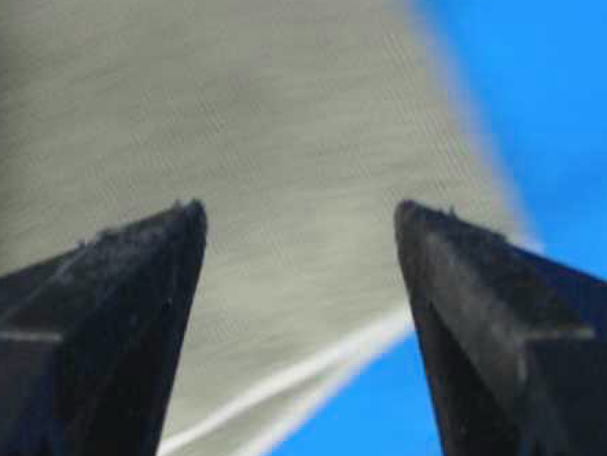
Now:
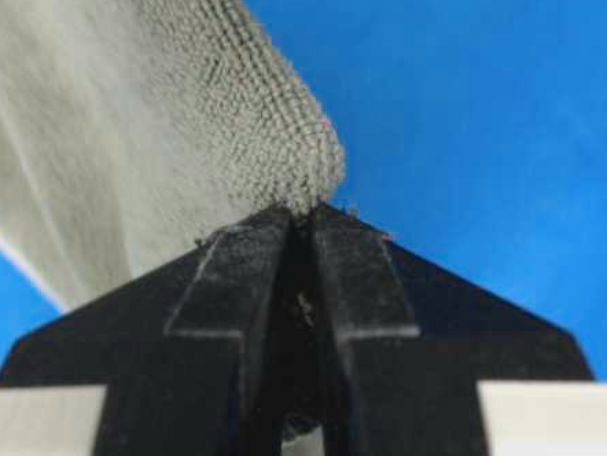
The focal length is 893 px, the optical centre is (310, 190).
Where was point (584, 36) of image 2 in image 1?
out of view
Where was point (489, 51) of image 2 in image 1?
out of view
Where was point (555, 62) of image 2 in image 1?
out of view
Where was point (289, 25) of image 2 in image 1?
out of view
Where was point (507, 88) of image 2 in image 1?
out of view
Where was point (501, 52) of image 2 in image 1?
out of view
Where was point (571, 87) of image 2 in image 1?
out of view
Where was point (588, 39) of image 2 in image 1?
out of view
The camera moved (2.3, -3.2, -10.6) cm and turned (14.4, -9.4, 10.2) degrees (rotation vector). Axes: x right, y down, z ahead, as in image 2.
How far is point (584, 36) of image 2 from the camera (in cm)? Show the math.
Same point in image 1: out of view, so can't triangulate
Estimated depth ≈ 36.6 cm
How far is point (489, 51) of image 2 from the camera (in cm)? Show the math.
Same point in image 1: out of view, so can't triangulate
Estimated depth ≈ 36.7 cm
